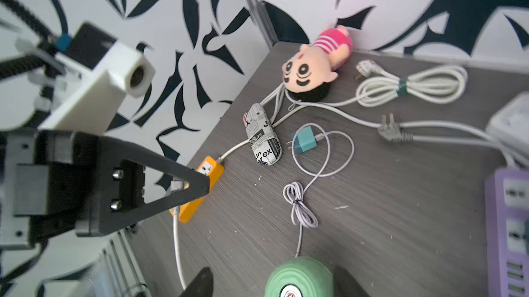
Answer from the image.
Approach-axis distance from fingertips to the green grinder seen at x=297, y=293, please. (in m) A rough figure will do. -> Roughly 0.08 m.
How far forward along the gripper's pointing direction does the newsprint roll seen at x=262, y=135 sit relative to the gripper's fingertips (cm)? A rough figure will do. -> Roughly 36 cm.
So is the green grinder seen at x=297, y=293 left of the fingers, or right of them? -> Right.
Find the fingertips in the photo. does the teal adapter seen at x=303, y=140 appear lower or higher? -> Higher.
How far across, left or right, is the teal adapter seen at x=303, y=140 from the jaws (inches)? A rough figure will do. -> Right 2 in.
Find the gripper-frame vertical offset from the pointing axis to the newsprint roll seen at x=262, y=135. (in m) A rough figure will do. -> Down 0.06 m.
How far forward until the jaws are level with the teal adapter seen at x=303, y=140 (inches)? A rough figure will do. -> Roughly 13 in.
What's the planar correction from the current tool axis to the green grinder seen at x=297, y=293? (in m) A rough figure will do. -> Right 0.02 m / down 0.14 m.
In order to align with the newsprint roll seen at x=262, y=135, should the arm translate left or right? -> Left.
